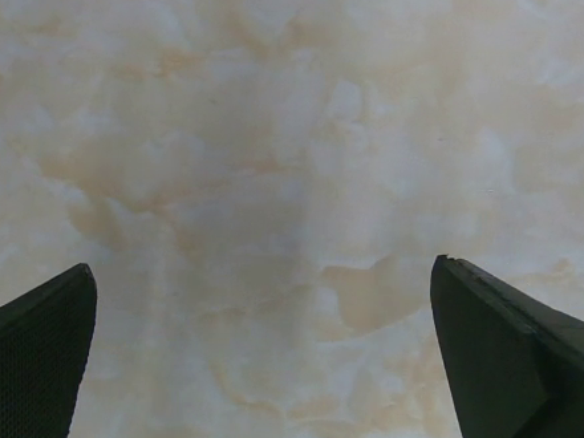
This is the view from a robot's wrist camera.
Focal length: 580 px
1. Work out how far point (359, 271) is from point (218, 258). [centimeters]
Point (218, 258) lies at a distance from point (359, 271) of about 5.7 cm.
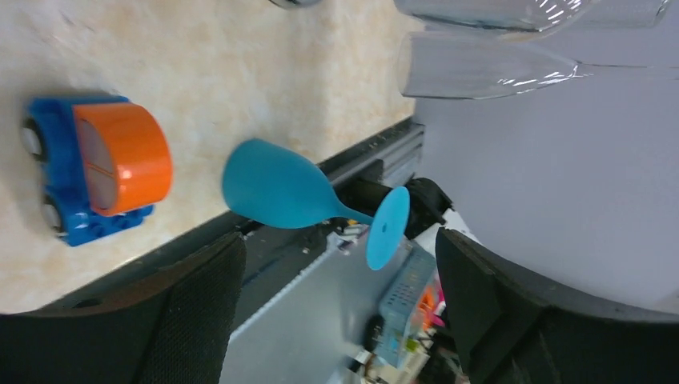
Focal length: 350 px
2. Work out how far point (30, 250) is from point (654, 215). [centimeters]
Point (654, 215) lies at a distance from point (30, 250) of about 87.4 cm.
